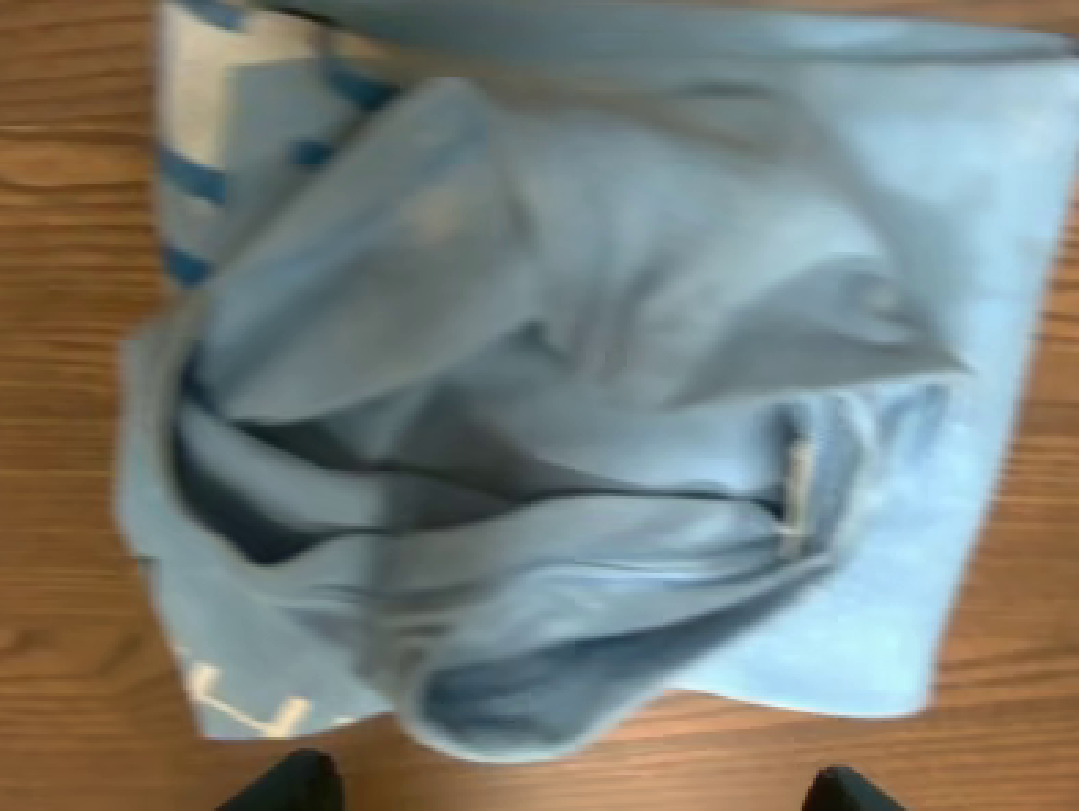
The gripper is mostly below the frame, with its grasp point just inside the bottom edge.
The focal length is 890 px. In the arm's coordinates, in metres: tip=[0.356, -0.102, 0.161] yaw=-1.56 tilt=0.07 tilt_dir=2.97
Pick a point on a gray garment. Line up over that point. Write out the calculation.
Gray garment: pixel (570, 390)
Going straight down, the gripper lands at: (583, 359)
Offset right in the picture ~ -0.003 m
Offset up in the picture ~ -0.011 m
Picture right, in the arm's axes = (cos(yaw), sin(yaw)) = (cos(-1.56), sin(-1.56)) = (0.011, -1.000)
Picture up, in the arm's axes = (-sin(yaw), cos(yaw)) = (1.000, 0.011)
Move = offset right * picture right + offset up * picture up = -0.003 * (0.011, -1.000) + (-0.011) * (1.000, 0.011) = (-0.011, 0.003) m
Goal = tip + move = (0.356, -0.102) + (-0.011, 0.003) = (0.345, -0.099) m
Distance to move = sqrt((-0.011)**2 + 0.003**2) = 0.011 m
Lined up before moving (within 0.02 m)? 0.011 < 0.02, so yes
